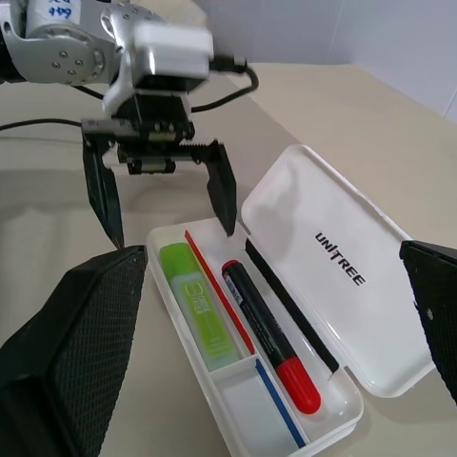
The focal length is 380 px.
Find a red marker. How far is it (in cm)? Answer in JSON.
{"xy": [291, 371], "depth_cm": 25.1}
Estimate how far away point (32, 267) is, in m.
0.292
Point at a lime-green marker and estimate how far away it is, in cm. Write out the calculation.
Position in the image: (179, 264)
Edge pixels: (183, 311), (211, 299)
Size in the image = √((211 − 183)² + (311 − 299)²) = 30 px
Physical size ≈ 2.2 cm
Distance from the camera = focal length × physical size / size in the image = 380 × 2.2 / 30 = 27.9 cm
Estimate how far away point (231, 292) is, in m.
0.302
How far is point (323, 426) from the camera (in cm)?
23.6
